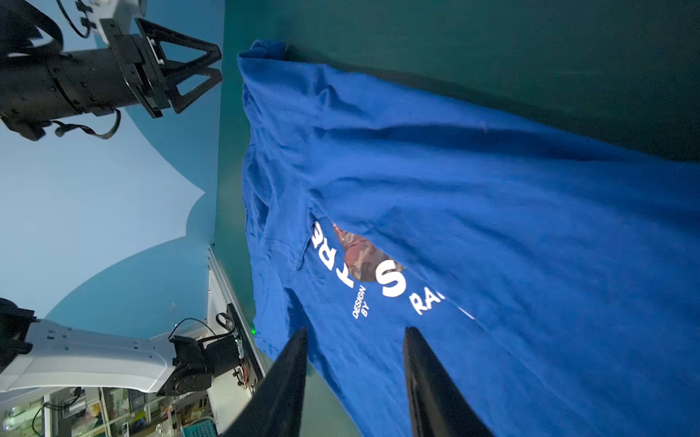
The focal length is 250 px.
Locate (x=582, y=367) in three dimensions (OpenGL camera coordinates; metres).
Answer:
(0.119, -0.078, -0.126)

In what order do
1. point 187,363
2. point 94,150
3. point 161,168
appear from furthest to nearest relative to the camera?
point 161,168, point 94,150, point 187,363

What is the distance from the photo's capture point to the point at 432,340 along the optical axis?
189 mm

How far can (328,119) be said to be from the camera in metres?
0.26

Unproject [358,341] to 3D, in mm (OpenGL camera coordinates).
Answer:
(8, -132, -255)

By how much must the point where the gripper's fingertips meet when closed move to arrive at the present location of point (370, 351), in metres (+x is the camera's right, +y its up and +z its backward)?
(0.021, -0.085, -0.148)

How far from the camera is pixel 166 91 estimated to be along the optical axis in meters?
0.28

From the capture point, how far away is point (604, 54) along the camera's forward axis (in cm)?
11.3

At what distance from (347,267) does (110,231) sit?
2.113 feet

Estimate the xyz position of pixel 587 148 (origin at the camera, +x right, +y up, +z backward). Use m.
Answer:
(0.115, 0.026, -0.119)

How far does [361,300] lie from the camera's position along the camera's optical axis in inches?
9.71

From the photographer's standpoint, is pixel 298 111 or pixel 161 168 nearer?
pixel 298 111

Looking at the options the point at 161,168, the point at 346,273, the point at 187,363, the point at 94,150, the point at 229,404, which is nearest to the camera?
the point at 346,273

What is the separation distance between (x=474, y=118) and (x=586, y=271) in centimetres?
9.7

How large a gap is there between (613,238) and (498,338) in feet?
0.27

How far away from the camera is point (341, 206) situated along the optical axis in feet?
0.84

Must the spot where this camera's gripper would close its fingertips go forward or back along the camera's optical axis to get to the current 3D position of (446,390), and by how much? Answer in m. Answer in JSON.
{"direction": "back", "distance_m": 0.029}

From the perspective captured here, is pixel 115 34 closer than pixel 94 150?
Yes

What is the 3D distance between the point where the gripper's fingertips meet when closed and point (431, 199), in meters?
0.12

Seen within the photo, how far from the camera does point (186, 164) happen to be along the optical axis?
60.1cm

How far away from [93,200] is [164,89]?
1.455 ft

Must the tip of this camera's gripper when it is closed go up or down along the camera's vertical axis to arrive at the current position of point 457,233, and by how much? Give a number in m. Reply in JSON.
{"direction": "up", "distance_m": 0.032}

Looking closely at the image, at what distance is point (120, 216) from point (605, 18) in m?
0.81

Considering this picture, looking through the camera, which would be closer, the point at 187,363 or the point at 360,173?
the point at 360,173

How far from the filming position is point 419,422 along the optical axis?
0.258 ft

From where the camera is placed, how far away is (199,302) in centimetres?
80.7

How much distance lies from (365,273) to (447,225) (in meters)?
0.10
